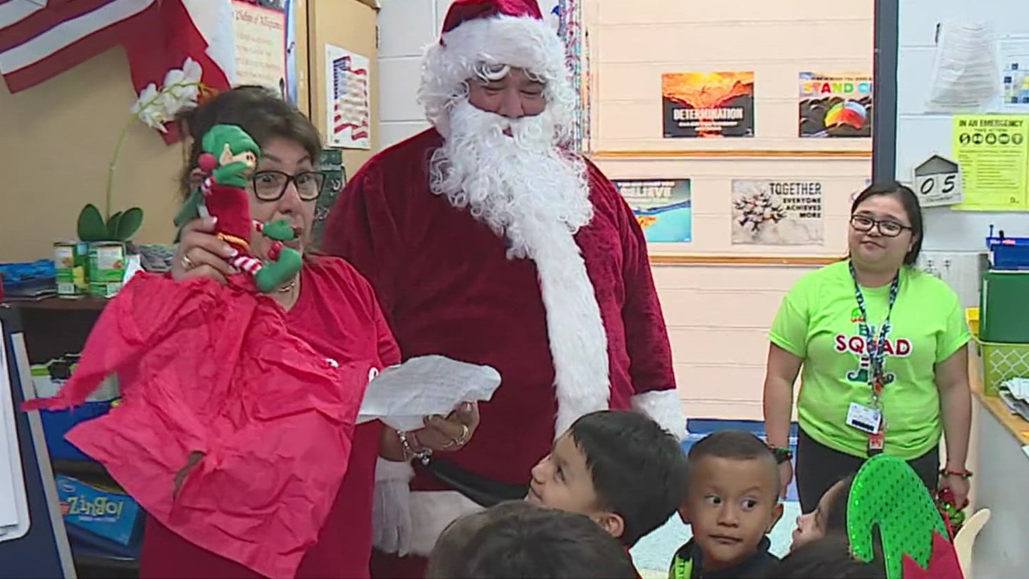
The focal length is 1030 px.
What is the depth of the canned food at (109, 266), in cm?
219.3
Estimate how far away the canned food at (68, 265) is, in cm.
218.4
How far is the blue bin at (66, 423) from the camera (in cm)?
212.1
